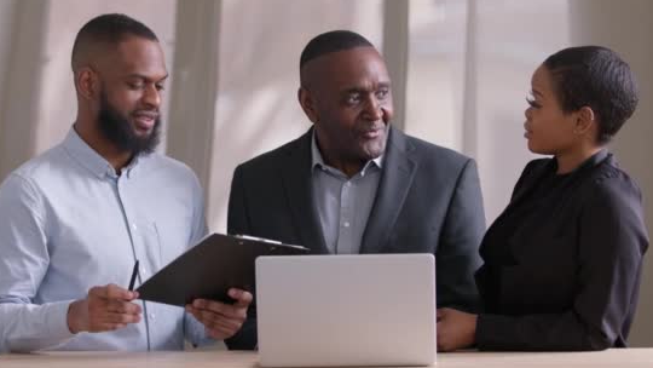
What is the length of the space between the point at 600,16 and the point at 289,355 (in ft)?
10.2

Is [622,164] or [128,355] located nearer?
[128,355]

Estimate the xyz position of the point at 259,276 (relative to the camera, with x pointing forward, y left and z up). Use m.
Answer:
(4.10, 0.13, -0.18)

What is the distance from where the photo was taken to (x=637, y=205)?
4.83 m

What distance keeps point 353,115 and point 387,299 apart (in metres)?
1.52

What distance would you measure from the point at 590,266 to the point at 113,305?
1.03 meters

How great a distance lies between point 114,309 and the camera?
15.2 feet

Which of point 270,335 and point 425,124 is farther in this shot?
point 425,124

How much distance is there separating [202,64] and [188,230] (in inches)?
50.1

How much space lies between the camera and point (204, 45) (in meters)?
6.99

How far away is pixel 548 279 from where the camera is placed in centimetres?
484

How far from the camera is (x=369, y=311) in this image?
4083 millimetres

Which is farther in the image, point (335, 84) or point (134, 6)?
point (134, 6)

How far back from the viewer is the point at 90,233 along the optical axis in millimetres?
5346

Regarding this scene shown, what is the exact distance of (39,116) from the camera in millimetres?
7009

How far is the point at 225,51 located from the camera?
22.9ft

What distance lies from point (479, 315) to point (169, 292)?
27.3 inches

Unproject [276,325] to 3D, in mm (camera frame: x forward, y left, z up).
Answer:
(4125, 96, -268)

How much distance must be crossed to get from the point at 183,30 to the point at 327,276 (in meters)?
3.05

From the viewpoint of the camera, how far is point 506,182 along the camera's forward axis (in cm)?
700

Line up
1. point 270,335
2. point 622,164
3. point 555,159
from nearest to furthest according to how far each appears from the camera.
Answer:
point 270,335
point 555,159
point 622,164

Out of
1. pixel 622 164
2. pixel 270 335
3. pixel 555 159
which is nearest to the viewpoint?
pixel 270 335

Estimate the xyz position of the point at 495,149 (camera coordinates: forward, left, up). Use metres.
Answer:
(7.00, -0.54, 0.11)
